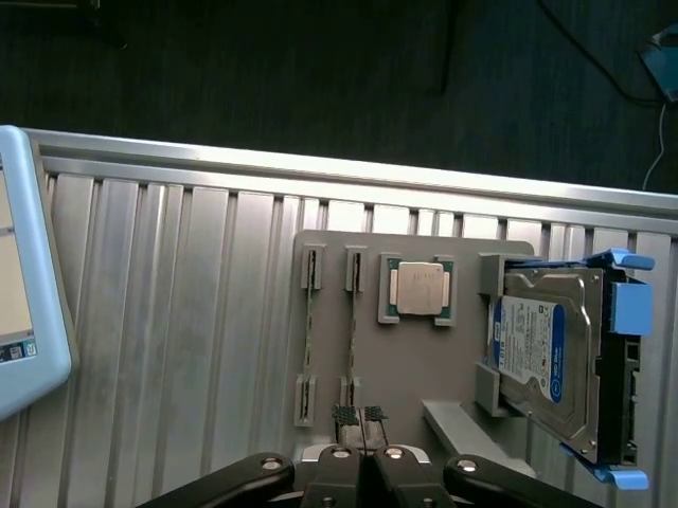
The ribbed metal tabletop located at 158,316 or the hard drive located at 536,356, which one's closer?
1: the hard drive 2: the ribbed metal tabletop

1

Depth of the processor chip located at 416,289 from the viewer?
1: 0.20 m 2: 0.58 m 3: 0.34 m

3

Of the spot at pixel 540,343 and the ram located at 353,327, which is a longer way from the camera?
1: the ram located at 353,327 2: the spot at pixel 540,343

1

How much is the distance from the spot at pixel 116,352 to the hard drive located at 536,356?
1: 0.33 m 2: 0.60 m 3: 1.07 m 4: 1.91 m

1

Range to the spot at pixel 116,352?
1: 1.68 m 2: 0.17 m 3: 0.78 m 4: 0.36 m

4

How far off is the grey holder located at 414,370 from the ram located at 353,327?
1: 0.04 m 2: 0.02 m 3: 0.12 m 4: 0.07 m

4

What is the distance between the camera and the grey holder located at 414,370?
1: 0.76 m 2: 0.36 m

2

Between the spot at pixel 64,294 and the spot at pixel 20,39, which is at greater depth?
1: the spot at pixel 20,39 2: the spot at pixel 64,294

1

